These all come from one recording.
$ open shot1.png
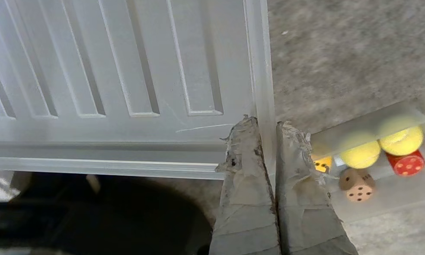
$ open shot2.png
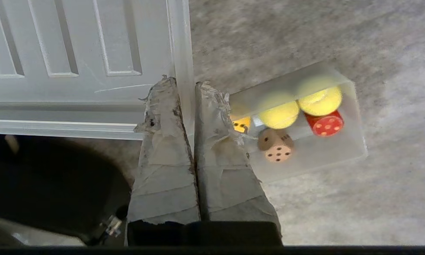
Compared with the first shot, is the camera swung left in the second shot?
no
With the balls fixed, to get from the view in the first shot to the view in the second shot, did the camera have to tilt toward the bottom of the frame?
yes
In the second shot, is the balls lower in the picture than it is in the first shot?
no
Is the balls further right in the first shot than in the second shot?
yes
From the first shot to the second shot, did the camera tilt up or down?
down
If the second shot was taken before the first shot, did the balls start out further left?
yes
